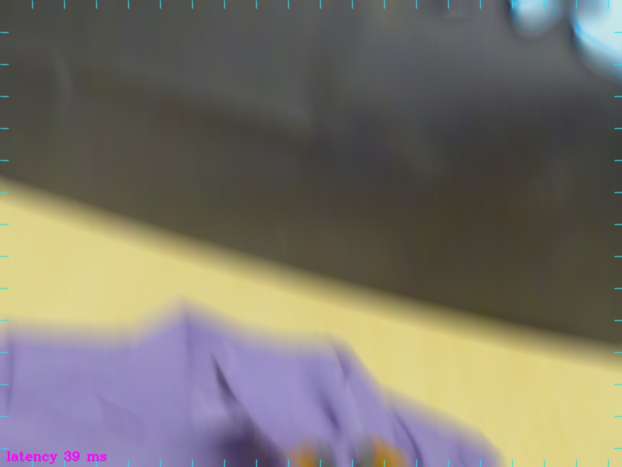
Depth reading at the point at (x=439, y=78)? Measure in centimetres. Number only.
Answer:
42.6
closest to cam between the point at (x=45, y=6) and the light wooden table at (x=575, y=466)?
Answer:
light wooden table at (x=575, y=466)
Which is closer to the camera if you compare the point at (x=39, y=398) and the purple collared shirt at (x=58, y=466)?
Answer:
purple collared shirt at (x=58, y=466)
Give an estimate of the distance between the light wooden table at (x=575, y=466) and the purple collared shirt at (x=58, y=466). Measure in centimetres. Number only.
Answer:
46.0
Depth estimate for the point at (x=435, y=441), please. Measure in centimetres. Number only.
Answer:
35.0
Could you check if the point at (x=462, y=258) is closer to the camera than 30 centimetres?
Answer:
No
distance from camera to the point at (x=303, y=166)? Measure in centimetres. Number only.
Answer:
49.6
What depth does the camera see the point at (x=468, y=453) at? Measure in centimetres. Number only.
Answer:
34.6
